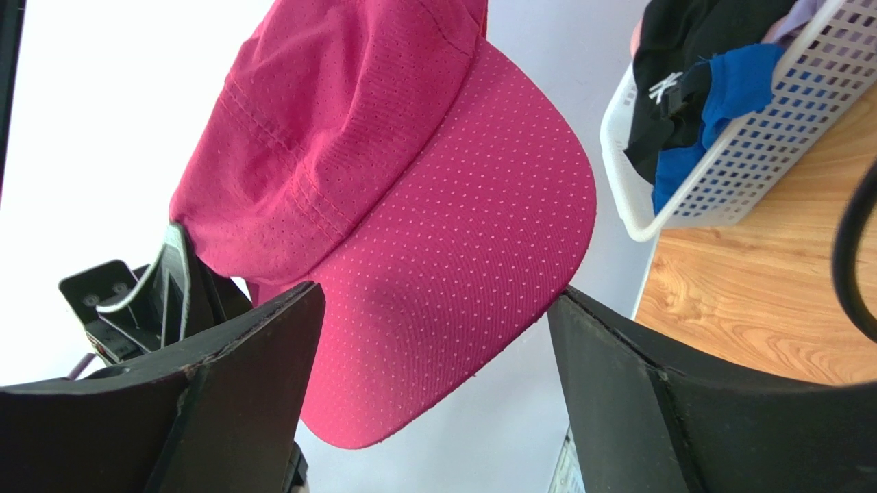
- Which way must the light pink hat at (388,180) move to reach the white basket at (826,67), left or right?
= right
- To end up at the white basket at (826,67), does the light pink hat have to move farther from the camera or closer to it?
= farther
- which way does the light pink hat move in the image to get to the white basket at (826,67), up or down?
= up
